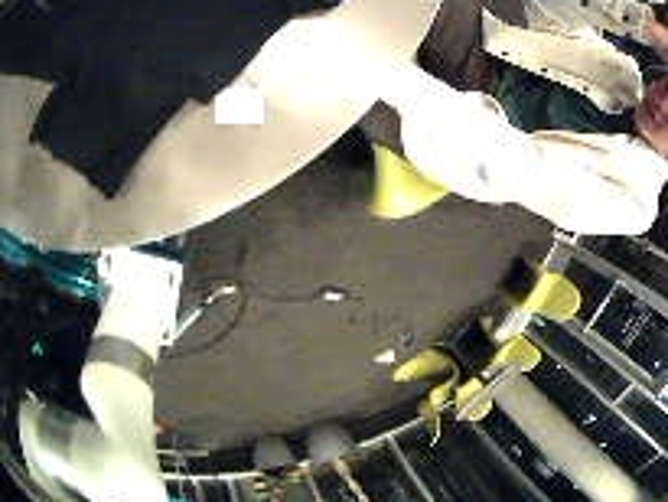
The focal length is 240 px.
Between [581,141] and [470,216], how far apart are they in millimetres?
1346

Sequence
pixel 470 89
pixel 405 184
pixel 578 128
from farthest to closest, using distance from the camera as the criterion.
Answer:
pixel 405 184 > pixel 470 89 > pixel 578 128

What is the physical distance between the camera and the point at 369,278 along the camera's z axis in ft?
4.960

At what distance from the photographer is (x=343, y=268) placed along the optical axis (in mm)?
1403

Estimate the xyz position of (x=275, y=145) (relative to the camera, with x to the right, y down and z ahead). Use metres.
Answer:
(-0.067, -0.113, 0.249)

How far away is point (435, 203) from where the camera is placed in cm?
137.5

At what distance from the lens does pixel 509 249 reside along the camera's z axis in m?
2.015

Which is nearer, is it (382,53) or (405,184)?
(382,53)

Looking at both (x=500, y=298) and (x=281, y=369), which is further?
(x=500, y=298)

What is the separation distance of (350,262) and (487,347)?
2252 millimetres

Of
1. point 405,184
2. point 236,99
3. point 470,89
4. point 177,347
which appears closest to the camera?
point 236,99

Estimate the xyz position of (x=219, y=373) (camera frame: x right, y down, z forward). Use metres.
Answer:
(-0.793, 0.858, 1.569)

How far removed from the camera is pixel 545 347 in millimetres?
2473

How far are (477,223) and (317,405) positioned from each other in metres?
2.205

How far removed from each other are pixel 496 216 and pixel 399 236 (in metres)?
0.955

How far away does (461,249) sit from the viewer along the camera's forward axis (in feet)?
5.566

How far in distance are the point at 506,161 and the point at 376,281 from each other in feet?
4.163

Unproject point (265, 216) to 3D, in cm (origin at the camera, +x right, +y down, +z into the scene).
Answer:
(-31.1, -14.8, 108.8)

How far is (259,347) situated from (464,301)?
1.813 metres

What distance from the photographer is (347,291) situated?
1506 mm

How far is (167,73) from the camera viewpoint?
0.167 m

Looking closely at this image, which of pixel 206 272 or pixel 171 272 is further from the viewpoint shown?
pixel 206 272

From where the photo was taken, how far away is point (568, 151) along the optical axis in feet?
0.966
